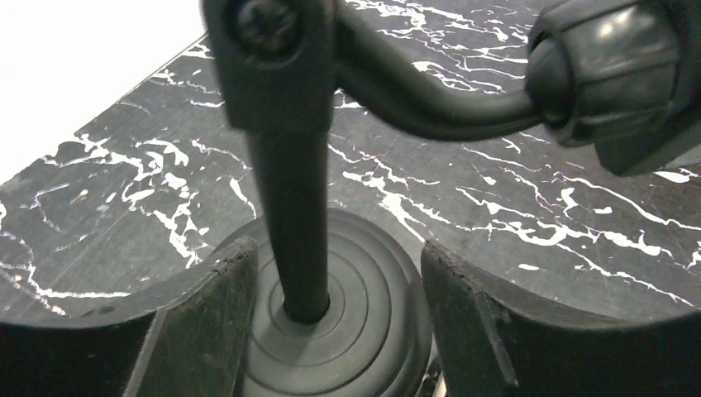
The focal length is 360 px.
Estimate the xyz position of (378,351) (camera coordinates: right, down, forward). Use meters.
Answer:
(0.014, 0.062, 0.147)

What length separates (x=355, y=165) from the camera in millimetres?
226

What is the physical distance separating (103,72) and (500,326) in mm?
307

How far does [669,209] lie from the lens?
0.216 meters

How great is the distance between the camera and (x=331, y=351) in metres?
0.146

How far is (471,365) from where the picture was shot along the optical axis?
9.3 cm

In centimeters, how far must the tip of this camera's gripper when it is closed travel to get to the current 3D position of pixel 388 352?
4.9

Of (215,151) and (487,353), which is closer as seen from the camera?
(487,353)

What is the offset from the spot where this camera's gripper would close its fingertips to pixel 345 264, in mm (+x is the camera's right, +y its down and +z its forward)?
(3, 12, 20)

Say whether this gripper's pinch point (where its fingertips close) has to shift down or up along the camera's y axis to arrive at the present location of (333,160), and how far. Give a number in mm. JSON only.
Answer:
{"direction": "up", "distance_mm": 44}

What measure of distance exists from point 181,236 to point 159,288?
110mm

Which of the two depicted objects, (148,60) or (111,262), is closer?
(111,262)

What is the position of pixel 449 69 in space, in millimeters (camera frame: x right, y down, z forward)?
(86, -108, 291)

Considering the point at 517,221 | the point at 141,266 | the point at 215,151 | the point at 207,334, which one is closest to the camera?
the point at 207,334

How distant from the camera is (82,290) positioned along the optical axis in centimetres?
17.2

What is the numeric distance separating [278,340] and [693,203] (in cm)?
26.1

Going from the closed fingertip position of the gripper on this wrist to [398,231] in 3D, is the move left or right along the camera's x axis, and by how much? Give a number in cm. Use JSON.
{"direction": "right", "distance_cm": 3.3}

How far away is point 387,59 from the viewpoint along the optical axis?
0.183 feet

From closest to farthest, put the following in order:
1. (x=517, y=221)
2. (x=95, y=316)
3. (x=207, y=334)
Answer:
(x=95, y=316) → (x=207, y=334) → (x=517, y=221)

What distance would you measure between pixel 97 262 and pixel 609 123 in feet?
0.705

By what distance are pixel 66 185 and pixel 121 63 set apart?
0.115 meters

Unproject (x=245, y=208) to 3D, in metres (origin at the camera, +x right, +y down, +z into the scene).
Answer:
(-0.056, 0.003, 0.205)

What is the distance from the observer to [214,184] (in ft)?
0.701

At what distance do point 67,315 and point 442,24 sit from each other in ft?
1.168

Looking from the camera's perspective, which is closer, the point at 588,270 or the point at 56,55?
the point at 588,270

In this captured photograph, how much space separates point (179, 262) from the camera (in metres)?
0.183

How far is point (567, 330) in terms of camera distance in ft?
0.176
